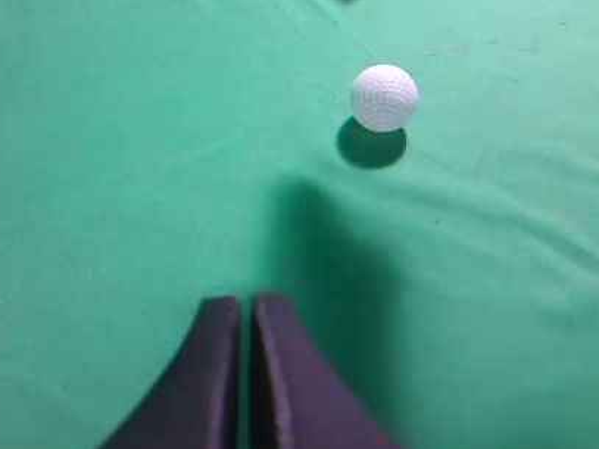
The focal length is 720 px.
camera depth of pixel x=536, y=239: 40 cm
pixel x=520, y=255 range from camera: 39 cm
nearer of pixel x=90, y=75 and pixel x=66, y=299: Pixel x=66, y=299
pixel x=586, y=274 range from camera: 39 cm
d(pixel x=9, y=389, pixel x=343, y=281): 17 cm
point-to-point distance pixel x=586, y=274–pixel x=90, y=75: 32 cm
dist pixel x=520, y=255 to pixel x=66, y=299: 24 cm
